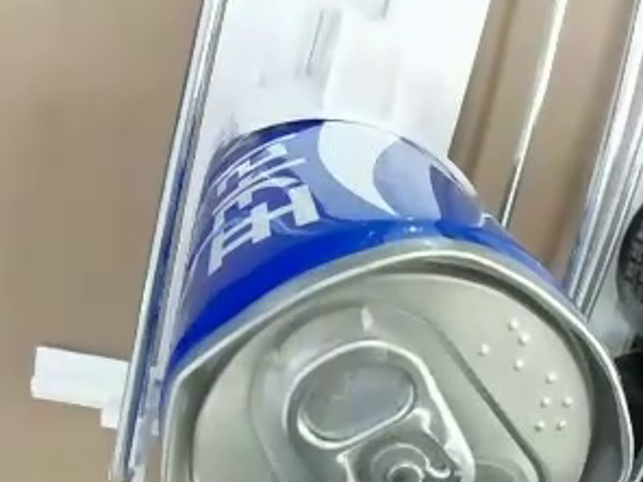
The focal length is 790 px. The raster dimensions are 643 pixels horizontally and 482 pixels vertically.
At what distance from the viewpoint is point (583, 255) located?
227 millimetres

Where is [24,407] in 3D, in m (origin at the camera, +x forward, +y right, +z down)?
(0.229, -0.092, 0.050)

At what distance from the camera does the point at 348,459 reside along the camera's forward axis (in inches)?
3.08

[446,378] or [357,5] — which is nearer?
[446,378]

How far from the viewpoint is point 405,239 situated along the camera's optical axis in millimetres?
81

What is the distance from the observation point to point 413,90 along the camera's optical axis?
0.681ft

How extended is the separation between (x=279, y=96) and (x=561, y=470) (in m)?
0.14

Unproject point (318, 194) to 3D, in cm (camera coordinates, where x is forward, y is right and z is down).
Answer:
(10.2, 0.0, -0.6)

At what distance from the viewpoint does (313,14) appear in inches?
7.87

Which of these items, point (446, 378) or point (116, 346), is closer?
point (446, 378)

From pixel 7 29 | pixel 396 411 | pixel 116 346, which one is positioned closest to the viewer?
pixel 396 411

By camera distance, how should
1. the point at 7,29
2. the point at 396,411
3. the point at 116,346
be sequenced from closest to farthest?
the point at 396,411 → the point at 7,29 → the point at 116,346

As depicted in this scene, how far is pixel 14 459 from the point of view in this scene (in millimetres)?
234

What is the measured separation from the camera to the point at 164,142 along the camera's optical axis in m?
0.21

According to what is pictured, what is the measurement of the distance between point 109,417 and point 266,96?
0.352ft

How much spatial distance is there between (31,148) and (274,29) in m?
0.07

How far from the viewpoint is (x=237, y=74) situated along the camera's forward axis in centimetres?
20.2

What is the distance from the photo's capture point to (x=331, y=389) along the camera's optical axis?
0.08 m

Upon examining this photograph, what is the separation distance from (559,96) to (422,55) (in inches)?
1.68

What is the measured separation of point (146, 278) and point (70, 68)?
0.06 meters

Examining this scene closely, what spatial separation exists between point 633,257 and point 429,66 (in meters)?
0.08

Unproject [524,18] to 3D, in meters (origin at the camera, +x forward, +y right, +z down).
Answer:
(0.209, 0.056, -0.062)
